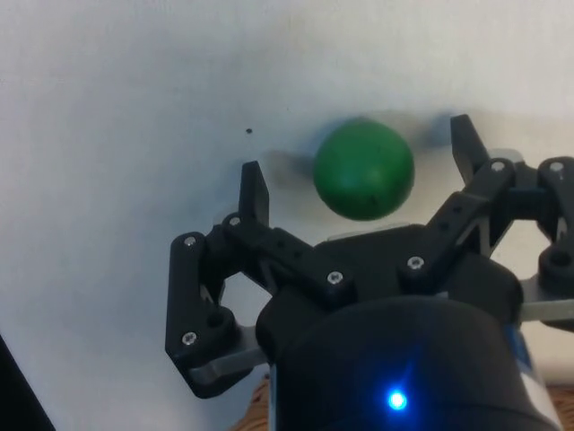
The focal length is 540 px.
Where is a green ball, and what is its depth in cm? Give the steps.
Location: (363, 170)
Opposite edges: (329, 136), (399, 206)
Apparent span = √((399 − 329)² + (206 − 136)²) = 99 px
Actual span ≈ 4.1 cm
Depth = focal length × actual span / apparent span = 540 × 4.1 / 99 = 22.4 cm
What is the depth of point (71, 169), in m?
0.271
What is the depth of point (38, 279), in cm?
32.4
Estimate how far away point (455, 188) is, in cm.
26.5
